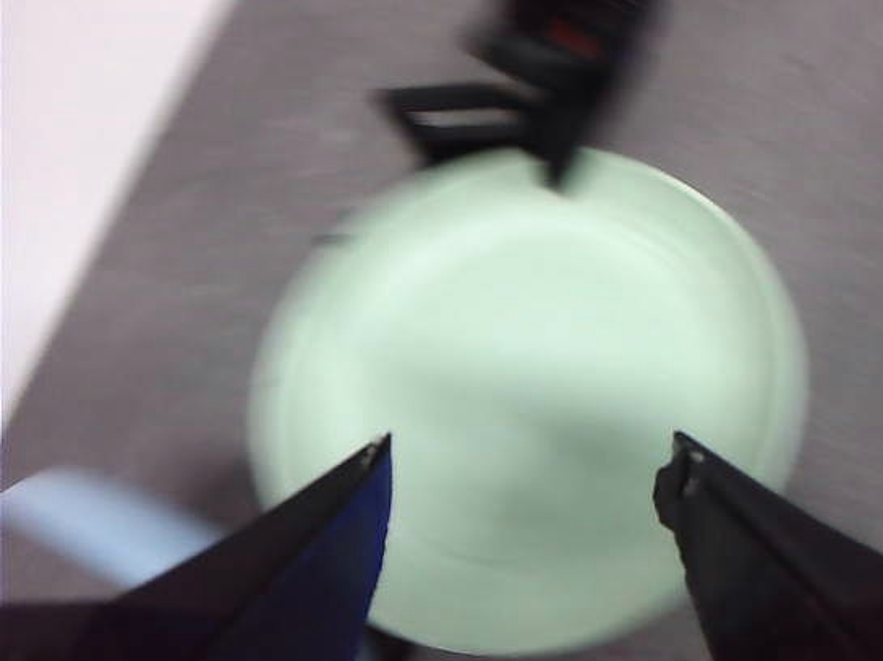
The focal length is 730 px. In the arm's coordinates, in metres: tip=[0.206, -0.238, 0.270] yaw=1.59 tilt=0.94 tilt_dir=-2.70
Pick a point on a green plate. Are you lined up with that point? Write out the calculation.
Green plate: pixel (530, 334)
Spot straight below the gripper: (828, 611)
Error right in the picture ≈ -0.082 m
Error up in the picture ≈ 0.106 m
Picture right, in the arm's axes = (cos(yaw), sin(yaw)) = (cos(1.59), sin(1.59)) = (-0.019, 1.000)
Picture up, in the arm's axes = (-sin(yaw), cos(yaw)) = (-1.000, -0.019)
Move = error right · picture right + error up · picture up = -0.082 · (-0.019, 1.000) + 0.106 · (-1.000, -0.019) = (-0.104, -0.084) m
Goal = tip + move = (0.206, -0.238) + (-0.104, -0.084) = (0.102, -0.322) m
Length of the move = √((-0.104)² + (-0.084)²) = 0.134 m
Lined up (within 0.02 m)? 0.134 ≥ 0.02, so no
